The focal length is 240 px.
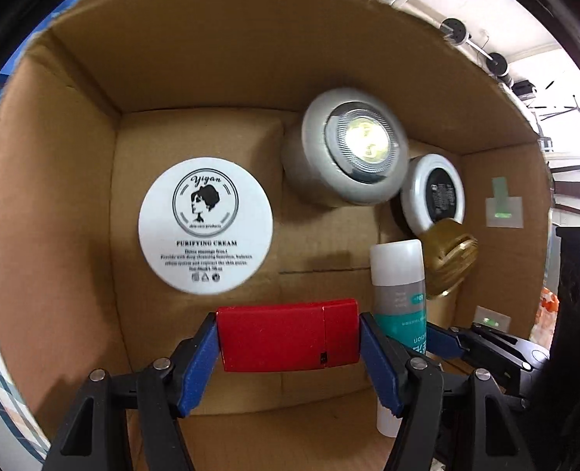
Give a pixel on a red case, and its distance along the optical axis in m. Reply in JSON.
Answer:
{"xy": [287, 340], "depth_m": 0.101}

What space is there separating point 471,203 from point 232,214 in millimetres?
239

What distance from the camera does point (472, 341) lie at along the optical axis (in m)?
0.106

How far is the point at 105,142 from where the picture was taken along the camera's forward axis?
0.110 meters

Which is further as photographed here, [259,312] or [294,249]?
[294,249]

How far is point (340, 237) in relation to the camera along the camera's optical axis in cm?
16.4

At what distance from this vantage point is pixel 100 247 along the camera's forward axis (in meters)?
0.114

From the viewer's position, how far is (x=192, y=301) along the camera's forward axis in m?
0.139

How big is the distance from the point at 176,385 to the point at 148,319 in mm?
94

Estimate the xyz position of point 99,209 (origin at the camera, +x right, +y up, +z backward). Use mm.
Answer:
(-119, 19, -113)

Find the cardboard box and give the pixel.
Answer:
(54, 230)

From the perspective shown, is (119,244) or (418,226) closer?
(119,244)

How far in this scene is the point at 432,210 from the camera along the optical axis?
0.151m

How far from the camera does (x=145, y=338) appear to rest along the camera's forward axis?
130 millimetres

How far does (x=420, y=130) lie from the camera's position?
0.533 ft

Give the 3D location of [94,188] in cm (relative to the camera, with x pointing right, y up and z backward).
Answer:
(-11.7, 3.1, -10.5)

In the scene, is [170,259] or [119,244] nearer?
[170,259]

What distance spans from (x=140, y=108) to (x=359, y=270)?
0.637 ft

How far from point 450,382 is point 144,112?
0.707 ft
